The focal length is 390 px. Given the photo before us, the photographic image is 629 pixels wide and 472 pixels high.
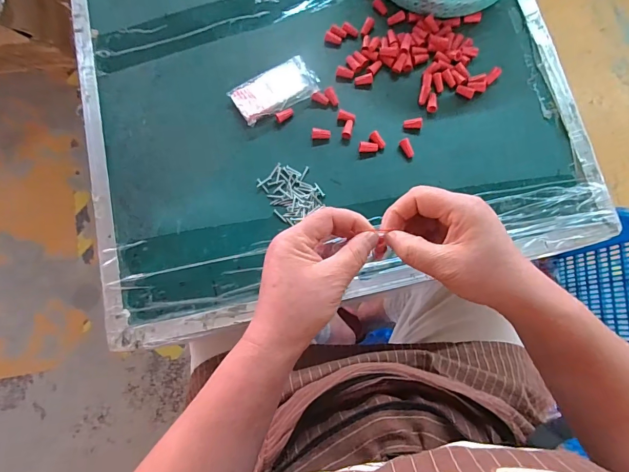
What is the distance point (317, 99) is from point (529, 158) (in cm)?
27.4

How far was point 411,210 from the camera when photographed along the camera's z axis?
1.005 ft

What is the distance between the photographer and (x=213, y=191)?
0.468 meters

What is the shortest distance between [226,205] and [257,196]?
38 millimetres

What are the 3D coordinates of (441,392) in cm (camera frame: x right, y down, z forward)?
(11.1, 13.6, 33.4)

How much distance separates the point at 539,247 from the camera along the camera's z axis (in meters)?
0.447

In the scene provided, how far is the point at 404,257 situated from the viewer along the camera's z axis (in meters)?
0.296

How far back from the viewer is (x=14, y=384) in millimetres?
1151

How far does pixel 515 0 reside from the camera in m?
0.524

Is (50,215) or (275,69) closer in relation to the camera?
(275,69)

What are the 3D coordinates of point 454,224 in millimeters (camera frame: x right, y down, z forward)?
(104, -8, 285)

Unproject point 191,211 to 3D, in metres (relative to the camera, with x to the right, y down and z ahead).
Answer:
(-0.144, -0.029, 0.464)

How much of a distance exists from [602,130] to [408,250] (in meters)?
1.472

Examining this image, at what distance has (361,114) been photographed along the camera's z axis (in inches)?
19.46

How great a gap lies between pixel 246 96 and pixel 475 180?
0.298 m

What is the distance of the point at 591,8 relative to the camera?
1.406m

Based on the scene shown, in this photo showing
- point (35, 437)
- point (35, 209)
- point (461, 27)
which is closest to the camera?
point (461, 27)

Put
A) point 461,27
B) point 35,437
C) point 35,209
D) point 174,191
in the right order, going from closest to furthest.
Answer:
point 174,191 < point 461,27 < point 35,437 < point 35,209

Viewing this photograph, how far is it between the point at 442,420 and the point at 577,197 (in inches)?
13.01

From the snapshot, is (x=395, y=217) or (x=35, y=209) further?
(x=35, y=209)

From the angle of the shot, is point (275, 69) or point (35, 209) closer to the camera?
point (275, 69)

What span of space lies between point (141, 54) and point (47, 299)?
0.997m

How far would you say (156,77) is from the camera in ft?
1.667
